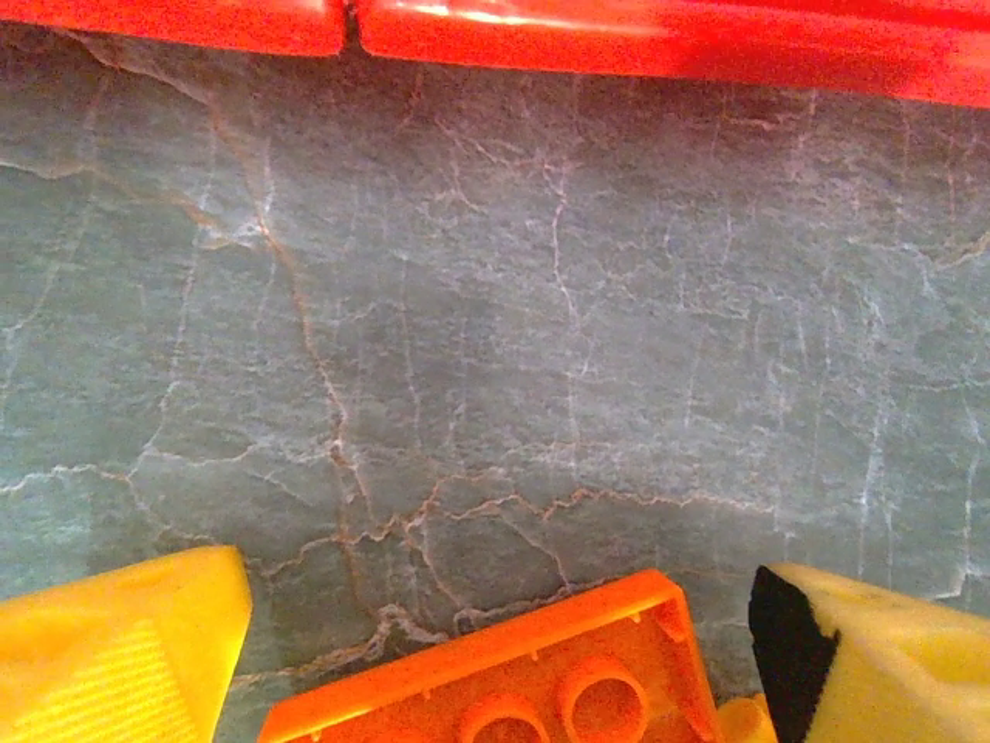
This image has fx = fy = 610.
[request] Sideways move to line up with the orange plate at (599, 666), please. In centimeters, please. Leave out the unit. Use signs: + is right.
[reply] 1.6
